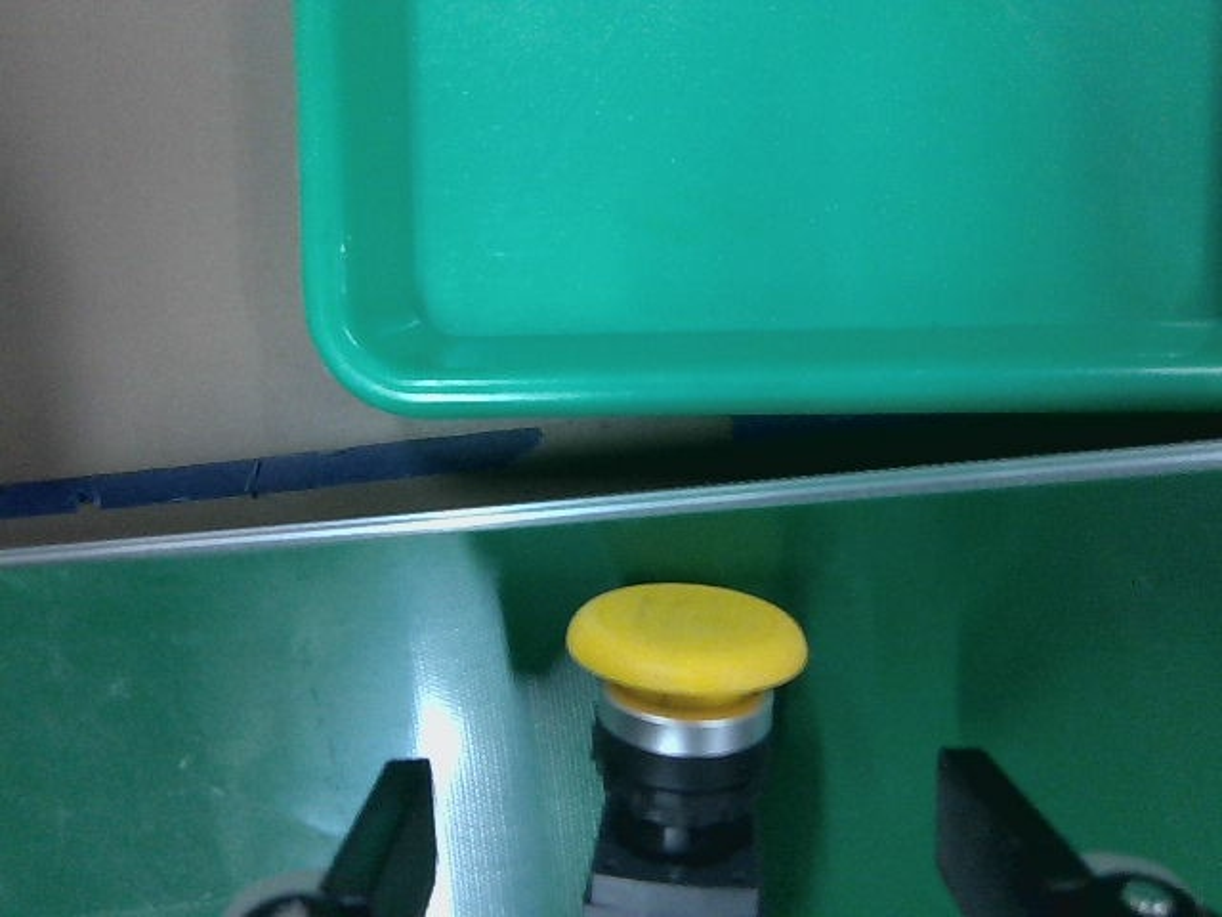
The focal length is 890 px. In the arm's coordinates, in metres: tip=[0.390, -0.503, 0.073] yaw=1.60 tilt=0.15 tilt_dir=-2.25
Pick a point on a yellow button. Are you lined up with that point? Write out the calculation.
Yellow button: at (680, 644)
Where the gripper would land: (680, 778)
Offset right in the image ~ 0.001 m
Offset up in the image ~ 0.025 m
Image right, in the arm's axes = (cos(yaw), sin(yaw)) = (cos(1.60), sin(1.60)) = (-0.029, 1.000)
Image up, in the arm's axes = (-sin(yaw), cos(yaw)) = (-1.000, -0.029)
Move = offset right * image right + offset up * image up = 0.001 * (-0.029, 1.000) + 0.025 * (-1.000, -0.029) = (-0.025, 0.000) m
New position = tip + move = (0.390, -0.503) + (-0.025, 0.000) = (0.365, -0.503) m
Length of the move = sqrt((-0.025)**2 + 0.000**2) = 0.025 m
Lined up (within 0.02 m)? 0.025 >= 0.02, so no
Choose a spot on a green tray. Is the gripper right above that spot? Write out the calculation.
Green tray: at (669, 205)
Where the gripper would land: (680, 778)
Offset right in the image ~ -0.002 m
Offset up in the image ~ 0.121 m
Image right, in the arm's axes = (cos(yaw), sin(yaw)) = (cos(1.60), sin(1.60)) = (-0.029, 1.000)
Image up, in the arm's axes = (-sin(yaw), cos(yaw)) = (-1.000, -0.029)
Move = offset right * image right + offset up * image up = -0.002 * (-0.029, 1.000) + 0.121 * (-1.000, -0.029) = (-0.121, -0.006) m
New position = tip + move = (0.390, -0.503) + (-0.121, -0.006) = (0.269, -0.509) m
Length of the move = sqrt((-0.121)**2 + (-0.006)**2) = 0.121 m
Lined up (within 0.02 m)? 0.121 >= 0.02, so no
